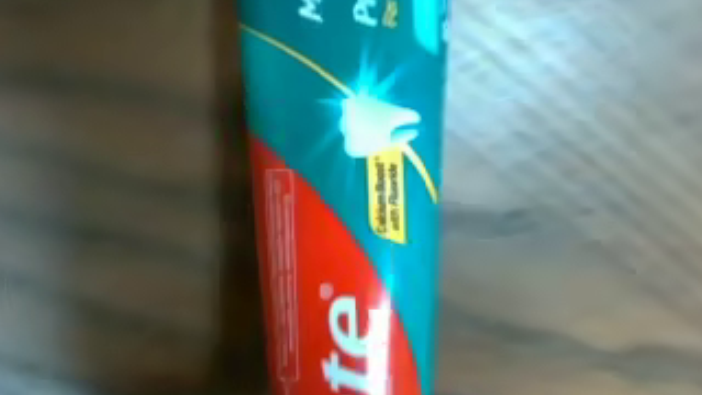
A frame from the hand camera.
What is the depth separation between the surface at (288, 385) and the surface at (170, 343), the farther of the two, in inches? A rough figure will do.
1 inch
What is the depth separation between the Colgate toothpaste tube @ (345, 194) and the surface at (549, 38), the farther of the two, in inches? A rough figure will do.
1 inch
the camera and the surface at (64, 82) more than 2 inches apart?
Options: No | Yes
Yes
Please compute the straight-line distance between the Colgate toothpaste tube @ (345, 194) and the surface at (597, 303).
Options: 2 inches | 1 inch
2 inches
